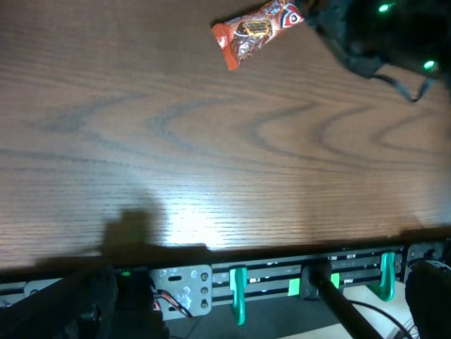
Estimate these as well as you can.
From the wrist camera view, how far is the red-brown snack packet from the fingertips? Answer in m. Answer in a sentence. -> The red-brown snack packet sits 0.318 metres from the gripper's fingertips.
